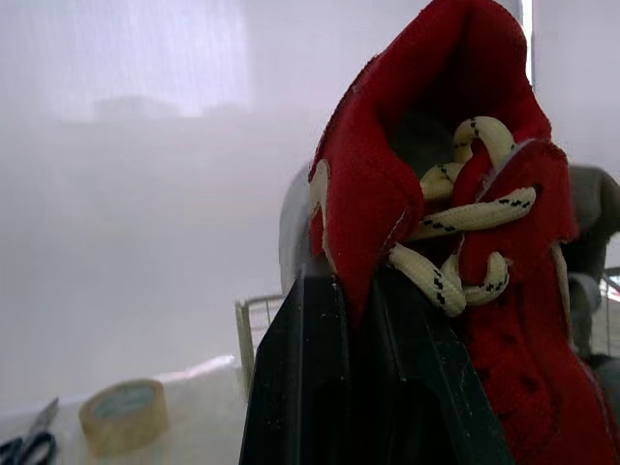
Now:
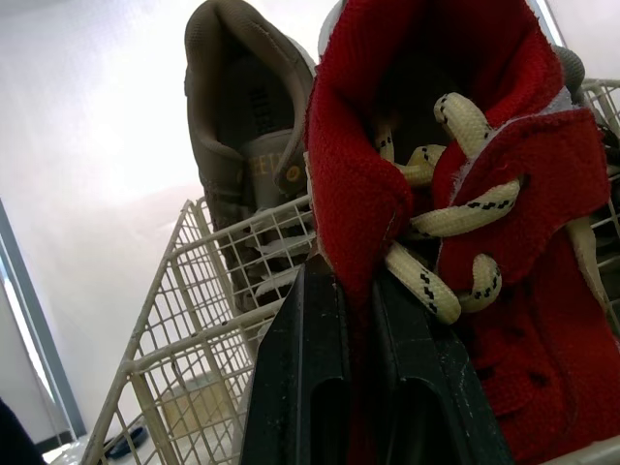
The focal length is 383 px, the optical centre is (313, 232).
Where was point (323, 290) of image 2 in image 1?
on the gripper
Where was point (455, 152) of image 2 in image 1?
on the gripper
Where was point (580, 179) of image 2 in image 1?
on the gripper
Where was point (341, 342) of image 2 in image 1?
on the gripper
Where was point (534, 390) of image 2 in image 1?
on the gripper
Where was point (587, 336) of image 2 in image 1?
on the gripper
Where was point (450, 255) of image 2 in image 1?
on the gripper
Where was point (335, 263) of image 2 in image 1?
on the gripper
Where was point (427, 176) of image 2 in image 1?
on the gripper
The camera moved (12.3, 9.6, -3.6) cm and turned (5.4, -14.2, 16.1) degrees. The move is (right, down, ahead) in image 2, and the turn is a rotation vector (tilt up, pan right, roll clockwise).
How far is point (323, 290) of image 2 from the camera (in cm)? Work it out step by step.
Same point in image 1: it moves with the camera, so can't triangulate
Depth ≈ 7.2 cm
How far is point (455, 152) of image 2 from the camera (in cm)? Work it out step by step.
Same point in image 1: it moves with the camera, so can't triangulate
Depth ≈ 7.8 cm
